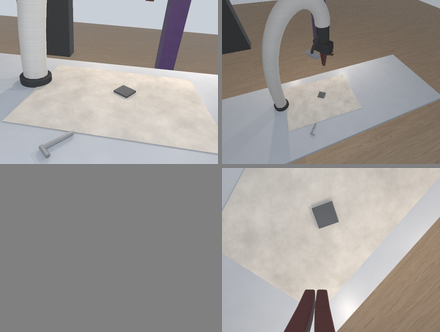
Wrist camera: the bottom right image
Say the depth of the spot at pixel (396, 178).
~31.1cm.
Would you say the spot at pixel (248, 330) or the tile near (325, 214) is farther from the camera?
The spot at pixel (248, 330).
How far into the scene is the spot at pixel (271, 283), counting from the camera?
~38.4cm.
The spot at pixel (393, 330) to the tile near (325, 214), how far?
~125.4cm.
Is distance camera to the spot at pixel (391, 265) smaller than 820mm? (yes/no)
Yes.
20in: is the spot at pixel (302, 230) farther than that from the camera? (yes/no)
No.
